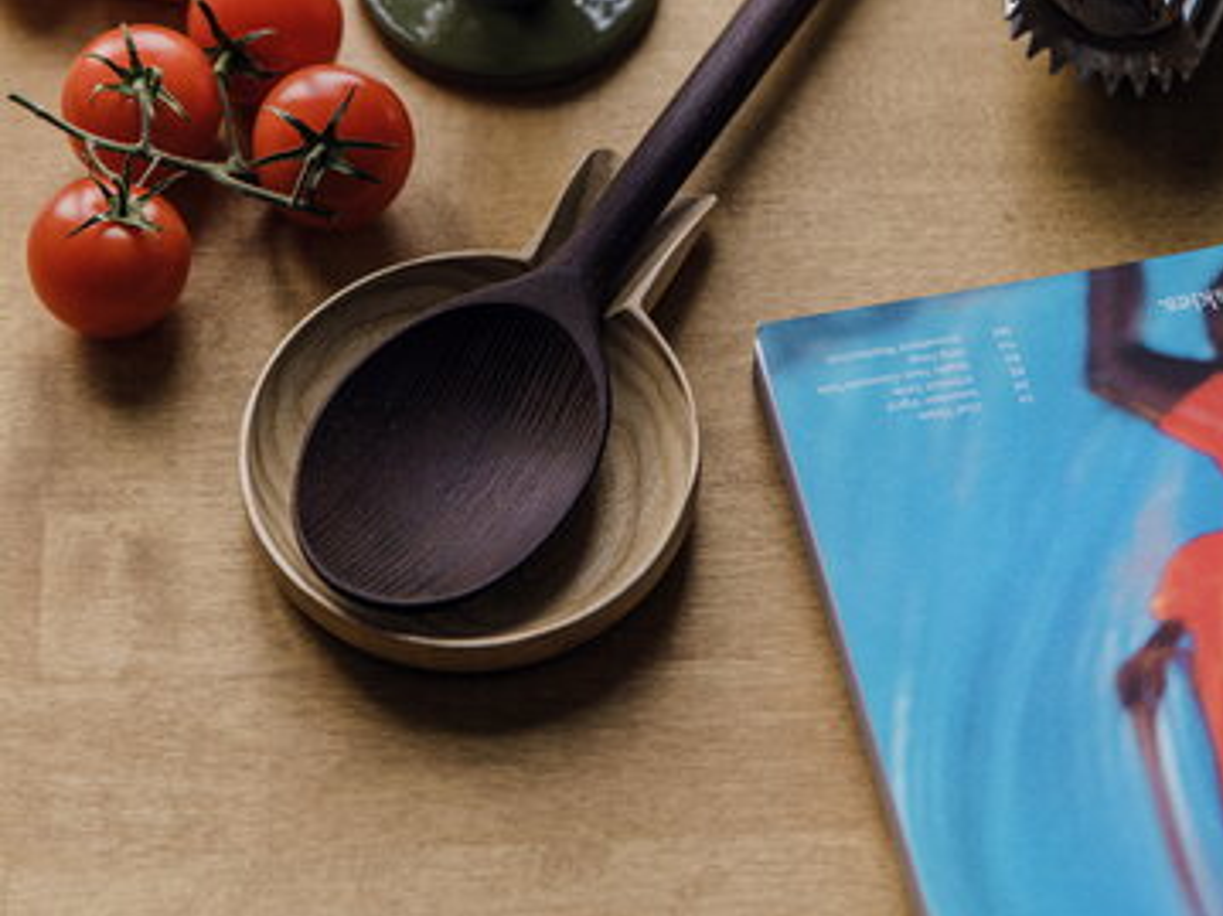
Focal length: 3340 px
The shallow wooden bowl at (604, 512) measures 0.091 meters across.
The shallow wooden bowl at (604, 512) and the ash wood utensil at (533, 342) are 0.037 meters apart.
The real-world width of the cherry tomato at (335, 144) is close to 0.034 meters.
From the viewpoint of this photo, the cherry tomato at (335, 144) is 0.686 meters away.
